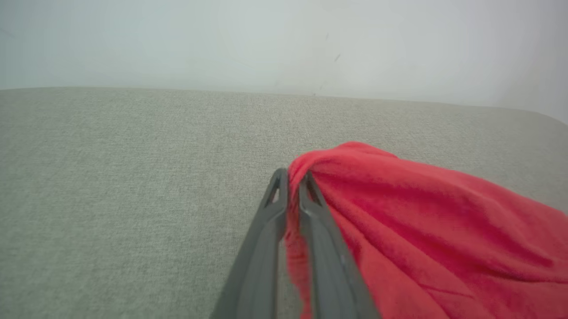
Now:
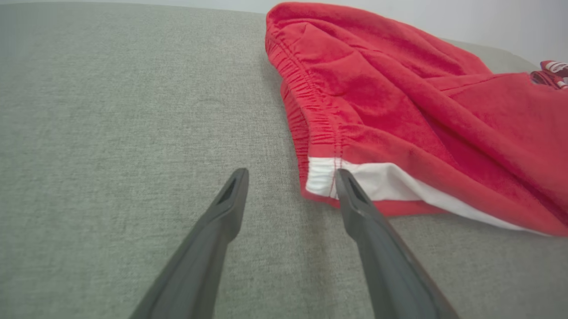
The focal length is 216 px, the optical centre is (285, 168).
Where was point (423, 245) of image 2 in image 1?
out of view
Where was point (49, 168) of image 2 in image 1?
out of view
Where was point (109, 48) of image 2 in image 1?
[70, 214]
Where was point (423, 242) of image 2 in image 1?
out of view
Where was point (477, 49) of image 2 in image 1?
[521, 135]
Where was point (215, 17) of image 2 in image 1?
[217, 127]
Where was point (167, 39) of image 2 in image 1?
[149, 186]
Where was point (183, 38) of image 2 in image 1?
[170, 181]
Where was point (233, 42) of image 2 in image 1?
[236, 183]
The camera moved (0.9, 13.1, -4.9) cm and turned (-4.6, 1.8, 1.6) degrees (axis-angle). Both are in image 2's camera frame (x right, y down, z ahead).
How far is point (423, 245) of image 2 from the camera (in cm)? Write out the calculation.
In image 1: out of view, so can't triangulate
Depth ≈ 13.2 cm
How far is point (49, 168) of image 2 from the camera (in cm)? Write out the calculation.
In image 1: out of view, so can't triangulate
Depth ≈ 11.5 cm
